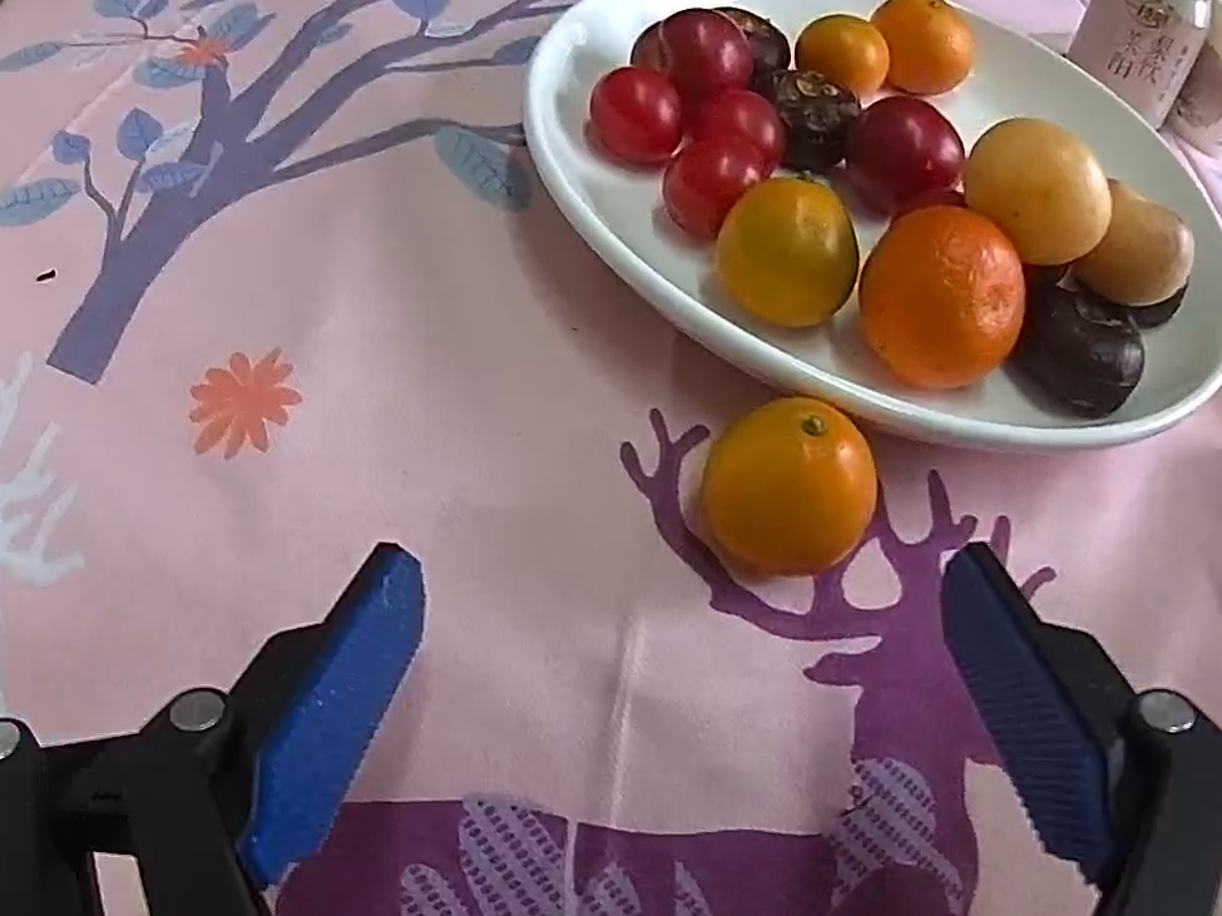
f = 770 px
1. Depth estimate for the white plate seen at column 577, row 34, please. A rough figure will do.
Looks like 0.25 meters.
2. How wide is the red tomato seen at column 632, row 108 where the fingers would close on it? A rough figure will do.
That'd be about 0.03 meters.
3. How far is the red tomato seen at column 632, row 108 from me, looking through this camera? A rough figure will do.
Looks like 0.23 meters.
4. Depth estimate for the small orange seen at column 939, row 283, please. A rough figure will do.
Roughly 0.17 meters from the viewpoint.
